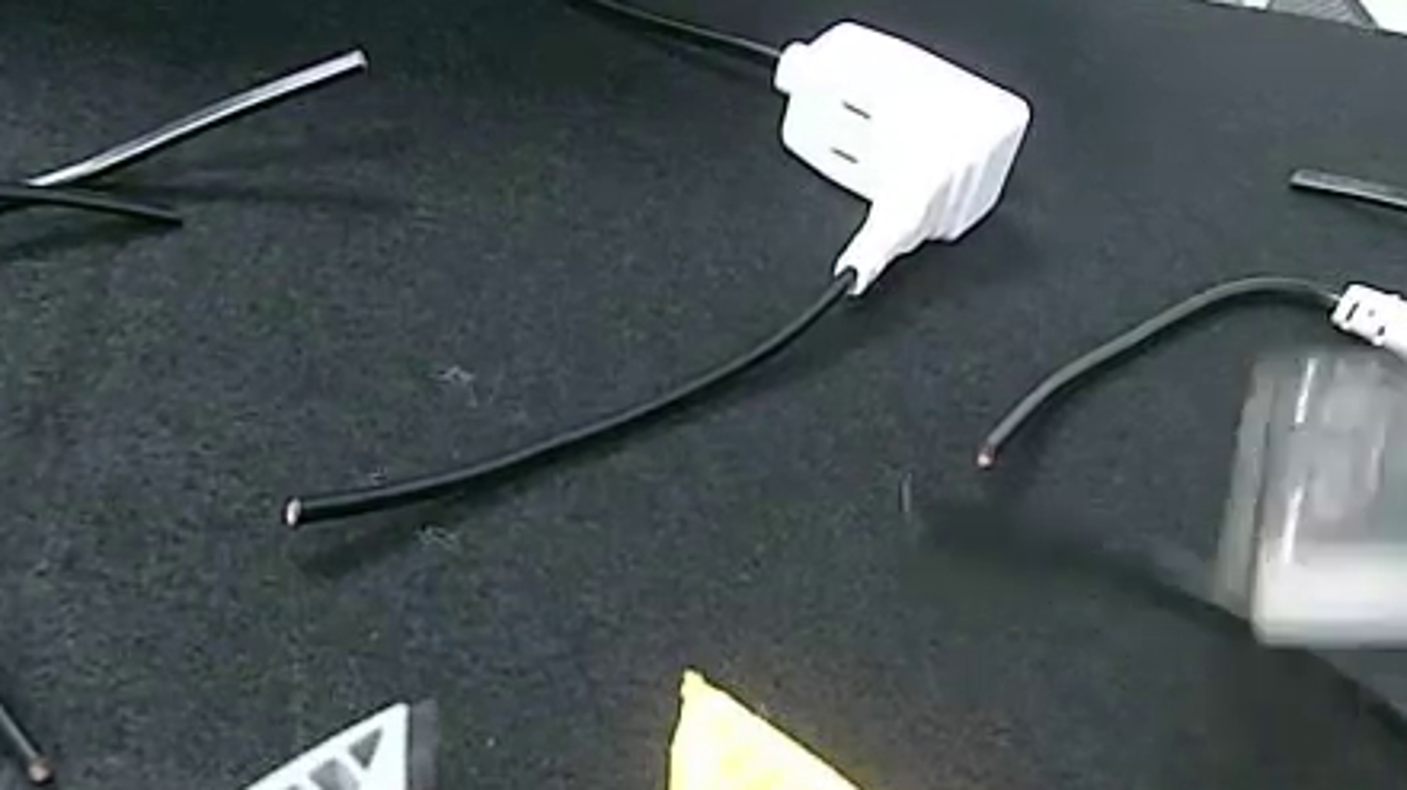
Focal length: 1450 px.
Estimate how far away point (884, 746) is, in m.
0.225
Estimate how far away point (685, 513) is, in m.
0.252
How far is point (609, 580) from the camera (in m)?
0.240
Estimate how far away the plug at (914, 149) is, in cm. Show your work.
True size ≈ 5.2 cm
Opposite edges: (858, 25), (955, 238)
Size in pixels = √((955 − 858)² + (238 − 25)²) = 234 px
Distance = focal length × true size ÷ size in pixels = 1450 × 5.2 ÷ 234 = 32.2 cm
